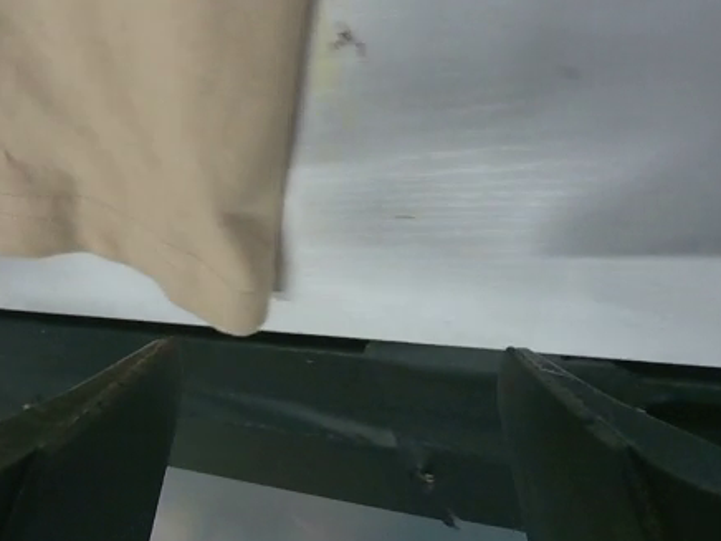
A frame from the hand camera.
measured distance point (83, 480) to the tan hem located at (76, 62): 115 millimetres
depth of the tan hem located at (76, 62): 165 millimetres
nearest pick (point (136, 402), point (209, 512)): point (136, 402)
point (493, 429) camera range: 238 millimetres
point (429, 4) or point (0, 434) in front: point (0, 434)
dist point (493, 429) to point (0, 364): 270 millimetres
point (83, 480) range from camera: 92 millimetres
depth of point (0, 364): 351 millimetres
